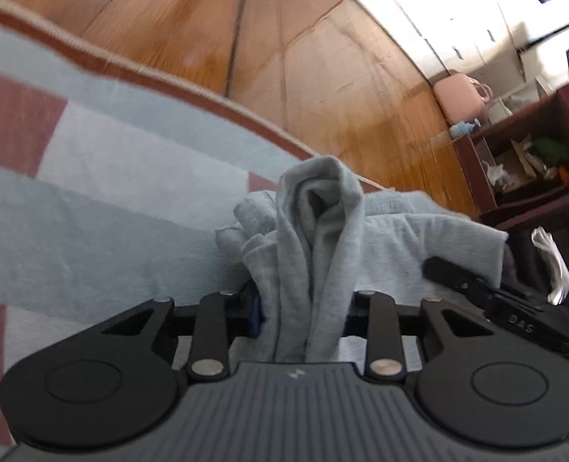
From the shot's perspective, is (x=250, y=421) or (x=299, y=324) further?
(x=299, y=324)

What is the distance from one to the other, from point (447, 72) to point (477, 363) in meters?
1.709

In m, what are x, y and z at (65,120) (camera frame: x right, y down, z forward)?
(-0.116, -0.057, 0.123)

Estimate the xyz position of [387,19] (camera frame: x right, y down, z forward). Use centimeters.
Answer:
(44.0, -92.1, 104.9)

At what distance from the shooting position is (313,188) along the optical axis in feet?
0.406

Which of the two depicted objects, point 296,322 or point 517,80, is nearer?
point 296,322

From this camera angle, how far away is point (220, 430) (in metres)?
0.046

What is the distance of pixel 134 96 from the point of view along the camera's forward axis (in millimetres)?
159

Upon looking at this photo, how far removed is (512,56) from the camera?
1.103m

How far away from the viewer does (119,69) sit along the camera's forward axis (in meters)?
0.156

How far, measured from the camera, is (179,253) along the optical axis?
0.503ft

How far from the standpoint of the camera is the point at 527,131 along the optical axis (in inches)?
41.47

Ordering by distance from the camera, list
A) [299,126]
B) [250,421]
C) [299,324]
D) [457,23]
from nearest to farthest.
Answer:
[250,421] < [299,324] < [299,126] < [457,23]

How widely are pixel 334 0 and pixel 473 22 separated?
0.857m

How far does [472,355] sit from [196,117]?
19.8cm

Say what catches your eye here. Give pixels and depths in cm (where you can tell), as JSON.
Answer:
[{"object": "light grey garment", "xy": [406, 238]}, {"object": "checked rug", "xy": [100, 177], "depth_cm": 13.3}, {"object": "pink container", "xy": [461, 95], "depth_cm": 124.3}]

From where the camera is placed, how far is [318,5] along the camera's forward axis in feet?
1.777

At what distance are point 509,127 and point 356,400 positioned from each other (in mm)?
1506
